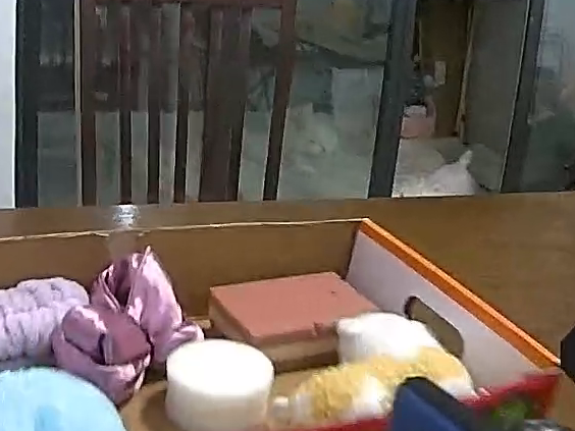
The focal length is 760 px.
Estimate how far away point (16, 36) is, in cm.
194.3
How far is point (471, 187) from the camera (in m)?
2.852
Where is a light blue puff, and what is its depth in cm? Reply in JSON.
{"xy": [56, 415], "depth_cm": 36.2}
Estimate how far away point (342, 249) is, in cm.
56.0
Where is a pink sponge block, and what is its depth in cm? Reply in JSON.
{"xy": [280, 308], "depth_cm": 49.6}
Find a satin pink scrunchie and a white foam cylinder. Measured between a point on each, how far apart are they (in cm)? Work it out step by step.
Satin pink scrunchie: at (127, 318), depth: about 44.0 cm
White foam cylinder: at (221, 384), depth: about 41.1 cm
Offset in the image plane: about 6.3 cm
Depth offset = 44.0 - 41.1 = 2.9 cm
Straight-line distance = sqrt(offset in the image plane^2 + depth offset^2) = sqrt(6.3^2 + 2.9^2) = 6.9 cm
